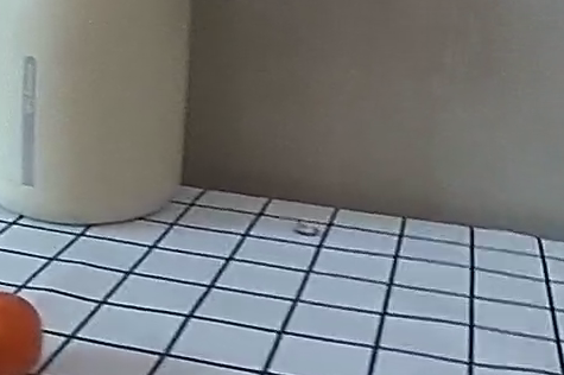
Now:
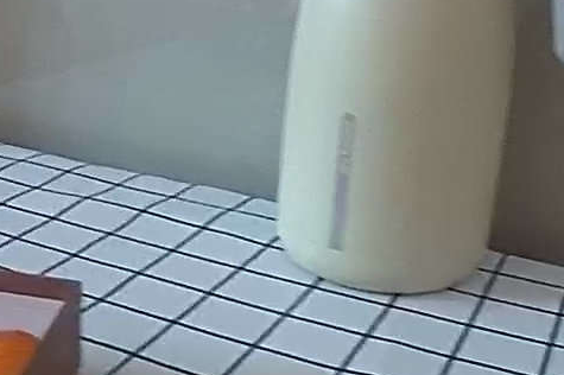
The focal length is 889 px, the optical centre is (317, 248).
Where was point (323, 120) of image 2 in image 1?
[11, 66]
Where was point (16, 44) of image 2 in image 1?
out of view
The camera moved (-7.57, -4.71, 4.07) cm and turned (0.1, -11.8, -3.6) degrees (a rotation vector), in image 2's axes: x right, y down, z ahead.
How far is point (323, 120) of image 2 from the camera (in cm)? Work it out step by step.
Match in image 1: (11, 66)
Lens distortion: too large to triangulate
Depth by eye ~ 50.3 cm
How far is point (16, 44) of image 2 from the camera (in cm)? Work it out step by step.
Match in image 1: out of view, so can't triangulate
Depth by eye ~ 73.3 cm
